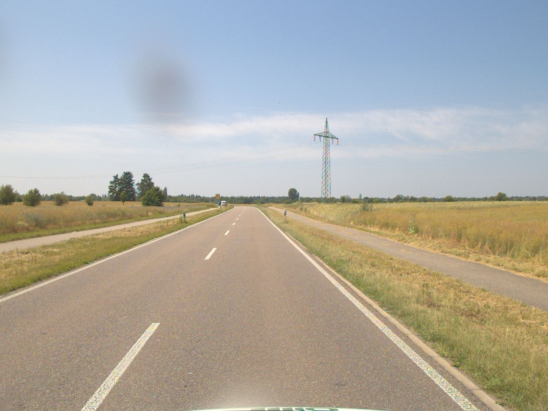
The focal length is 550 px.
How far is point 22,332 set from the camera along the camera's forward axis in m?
6.49

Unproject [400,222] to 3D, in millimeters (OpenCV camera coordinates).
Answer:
(7755, 974, 33960)

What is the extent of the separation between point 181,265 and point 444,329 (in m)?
8.23

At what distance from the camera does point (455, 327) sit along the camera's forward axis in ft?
21.6

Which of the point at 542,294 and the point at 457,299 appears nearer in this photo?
the point at 457,299

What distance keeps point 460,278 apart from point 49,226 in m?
27.6

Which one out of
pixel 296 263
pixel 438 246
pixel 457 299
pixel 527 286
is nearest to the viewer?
pixel 457 299

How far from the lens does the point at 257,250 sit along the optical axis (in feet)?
58.4

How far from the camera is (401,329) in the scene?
22.3ft

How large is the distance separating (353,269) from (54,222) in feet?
95.7

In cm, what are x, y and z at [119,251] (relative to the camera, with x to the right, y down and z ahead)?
(-491, 140, 1743)

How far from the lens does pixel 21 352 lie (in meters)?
5.64

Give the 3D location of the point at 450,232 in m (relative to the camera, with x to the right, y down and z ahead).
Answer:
(8.16, 1.18, 25.75)

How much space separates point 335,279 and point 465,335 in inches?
203

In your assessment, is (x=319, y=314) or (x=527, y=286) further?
(x=527, y=286)

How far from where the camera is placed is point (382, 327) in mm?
6908

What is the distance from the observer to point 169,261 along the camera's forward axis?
47.0 feet

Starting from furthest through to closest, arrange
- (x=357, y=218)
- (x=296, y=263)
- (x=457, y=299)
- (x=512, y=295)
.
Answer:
(x=357, y=218)
(x=296, y=263)
(x=512, y=295)
(x=457, y=299)

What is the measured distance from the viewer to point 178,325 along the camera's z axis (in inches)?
270

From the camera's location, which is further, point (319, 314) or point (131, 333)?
point (319, 314)

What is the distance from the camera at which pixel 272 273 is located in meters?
12.0

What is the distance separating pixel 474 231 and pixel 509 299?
13.3 meters

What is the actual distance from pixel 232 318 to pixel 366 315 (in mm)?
1854
